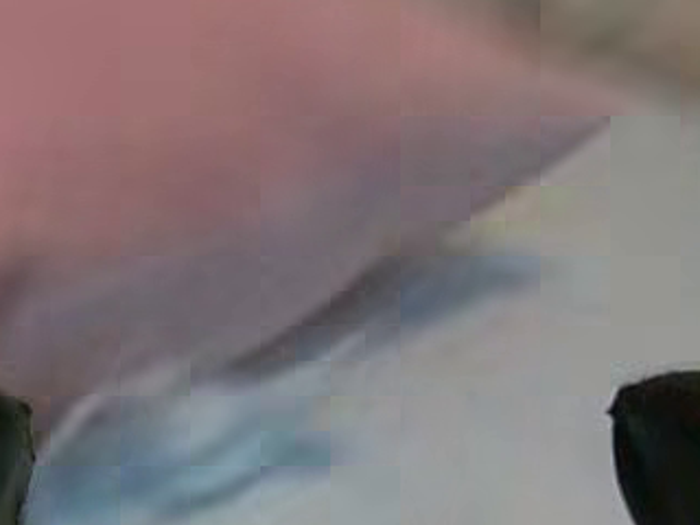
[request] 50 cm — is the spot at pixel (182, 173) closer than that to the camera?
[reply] Yes
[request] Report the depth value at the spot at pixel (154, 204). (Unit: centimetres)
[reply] 21.3 cm
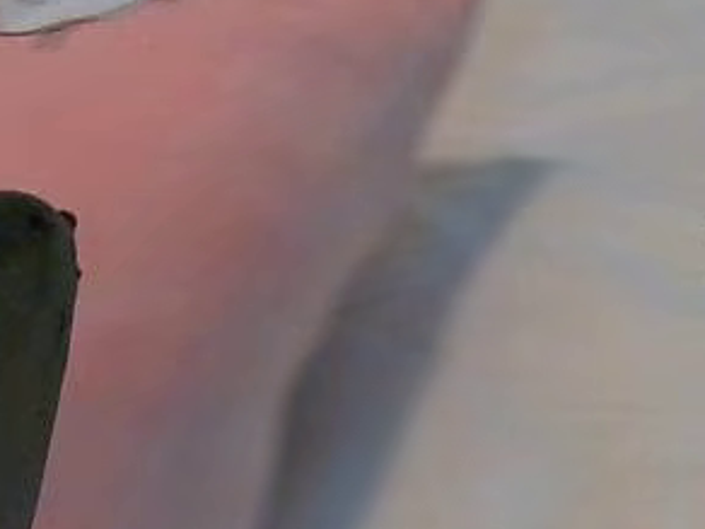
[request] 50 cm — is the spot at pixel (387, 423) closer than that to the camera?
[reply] Yes
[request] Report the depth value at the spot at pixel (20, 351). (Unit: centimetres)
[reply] 8.4 cm
